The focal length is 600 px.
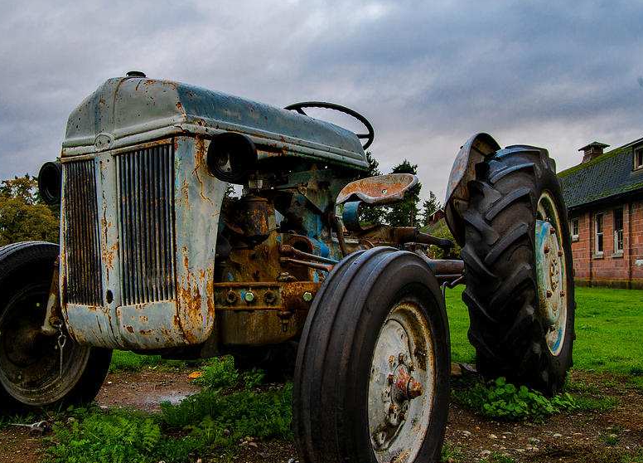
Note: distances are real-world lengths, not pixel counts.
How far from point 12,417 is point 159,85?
2068 mm

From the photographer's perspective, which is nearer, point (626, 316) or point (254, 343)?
point (254, 343)

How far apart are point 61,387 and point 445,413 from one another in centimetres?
229

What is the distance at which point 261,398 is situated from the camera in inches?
149

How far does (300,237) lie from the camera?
3.33 meters

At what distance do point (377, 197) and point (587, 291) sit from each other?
646 inches

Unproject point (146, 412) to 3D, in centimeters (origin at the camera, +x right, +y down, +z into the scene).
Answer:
(-107, 111, 363)

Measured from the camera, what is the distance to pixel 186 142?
104 inches

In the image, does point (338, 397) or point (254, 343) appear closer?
point (338, 397)

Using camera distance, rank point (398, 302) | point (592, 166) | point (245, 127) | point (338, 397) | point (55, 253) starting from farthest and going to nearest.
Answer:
point (592, 166) → point (55, 253) → point (245, 127) → point (398, 302) → point (338, 397)

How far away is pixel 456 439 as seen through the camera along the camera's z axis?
10.5 feet

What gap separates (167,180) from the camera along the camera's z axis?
262cm

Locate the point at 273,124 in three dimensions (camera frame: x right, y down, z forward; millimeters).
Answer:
(-257, -573, 3191)

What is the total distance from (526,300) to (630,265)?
2013cm

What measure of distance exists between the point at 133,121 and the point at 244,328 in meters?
1.08

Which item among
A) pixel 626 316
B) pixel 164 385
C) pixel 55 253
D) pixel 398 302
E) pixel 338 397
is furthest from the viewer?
pixel 626 316

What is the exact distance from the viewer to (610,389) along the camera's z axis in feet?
14.5

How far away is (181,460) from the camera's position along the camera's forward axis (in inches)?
109

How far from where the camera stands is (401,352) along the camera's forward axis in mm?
2544

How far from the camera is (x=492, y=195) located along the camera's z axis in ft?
12.0

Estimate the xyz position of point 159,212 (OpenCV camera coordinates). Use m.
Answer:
(-0.72, -0.09, 2.61)

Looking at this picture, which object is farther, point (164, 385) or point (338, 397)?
point (164, 385)

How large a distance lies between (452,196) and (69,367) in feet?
8.64
